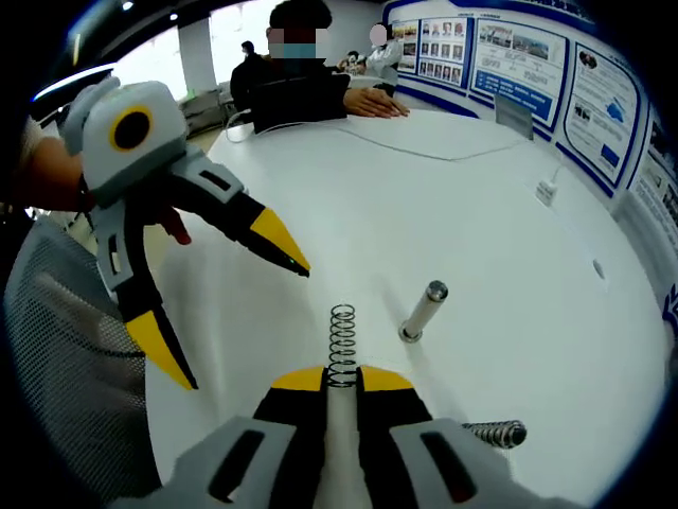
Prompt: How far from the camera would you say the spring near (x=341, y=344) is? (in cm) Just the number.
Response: 14.5

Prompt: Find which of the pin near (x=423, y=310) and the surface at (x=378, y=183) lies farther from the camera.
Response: surface at (x=378, y=183)

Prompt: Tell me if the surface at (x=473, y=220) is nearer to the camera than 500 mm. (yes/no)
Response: yes

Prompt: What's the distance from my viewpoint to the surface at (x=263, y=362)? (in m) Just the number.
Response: 0.136

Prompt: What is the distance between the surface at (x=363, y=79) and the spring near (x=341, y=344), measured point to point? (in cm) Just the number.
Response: 216.4

